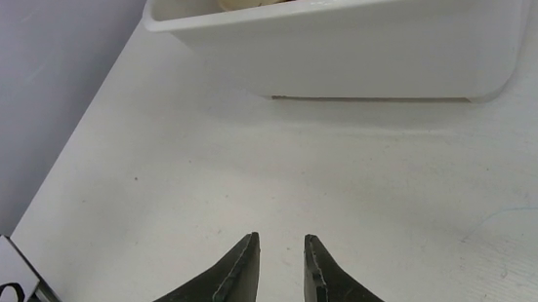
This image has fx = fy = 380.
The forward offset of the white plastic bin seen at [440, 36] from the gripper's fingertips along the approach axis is 174 mm.
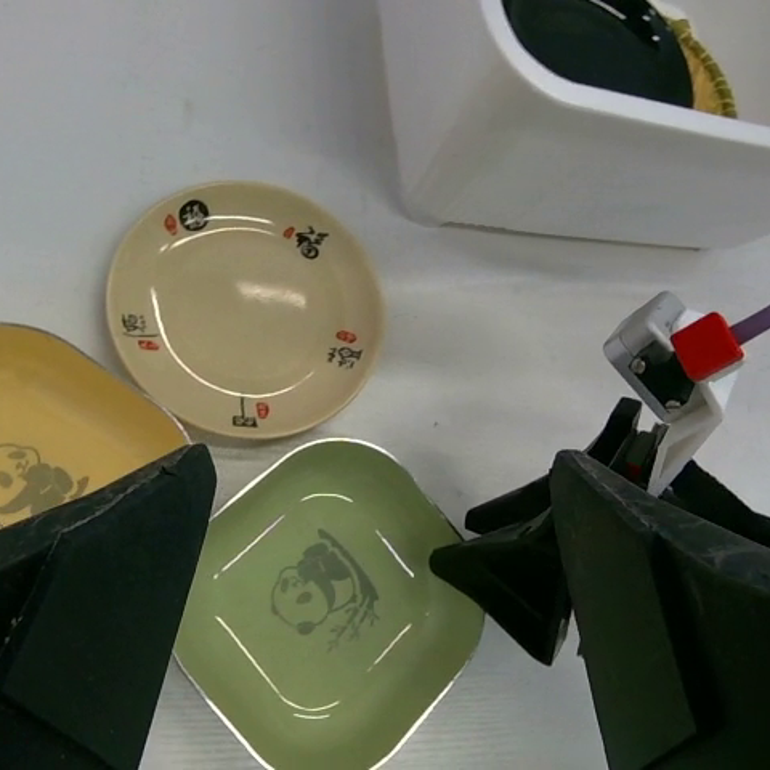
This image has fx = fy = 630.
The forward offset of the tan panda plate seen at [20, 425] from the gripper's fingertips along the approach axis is 94 mm.
